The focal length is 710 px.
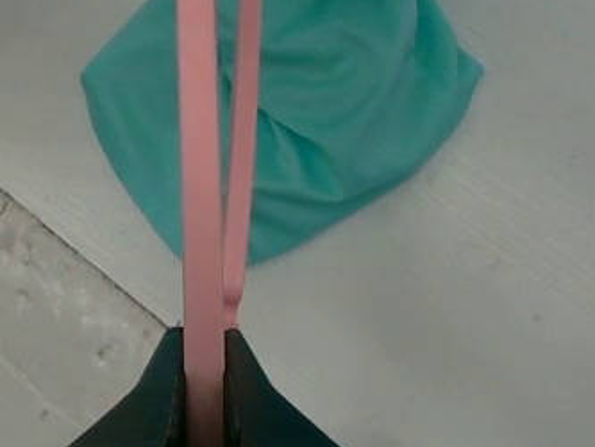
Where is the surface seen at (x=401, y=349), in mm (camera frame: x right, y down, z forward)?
(64, 79, 449)

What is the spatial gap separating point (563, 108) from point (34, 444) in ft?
1.337

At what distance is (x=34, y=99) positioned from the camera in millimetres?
491

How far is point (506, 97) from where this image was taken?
0.461m

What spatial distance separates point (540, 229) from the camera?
0.450m

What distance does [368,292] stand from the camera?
455 mm

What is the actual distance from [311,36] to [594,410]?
0.279 metres

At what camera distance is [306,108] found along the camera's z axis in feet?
1.412

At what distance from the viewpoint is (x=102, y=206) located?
1.565 ft

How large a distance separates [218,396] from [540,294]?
1.209 ft

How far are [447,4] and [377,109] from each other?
0.103 m

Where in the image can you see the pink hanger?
[197,63]

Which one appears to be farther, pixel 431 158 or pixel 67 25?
pixel 67 25

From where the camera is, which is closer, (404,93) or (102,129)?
(404,93)

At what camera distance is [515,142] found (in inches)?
18.02

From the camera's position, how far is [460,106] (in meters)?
0.449

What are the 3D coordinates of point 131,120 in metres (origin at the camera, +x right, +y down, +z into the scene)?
(-0.114, -0.070, 0.472)
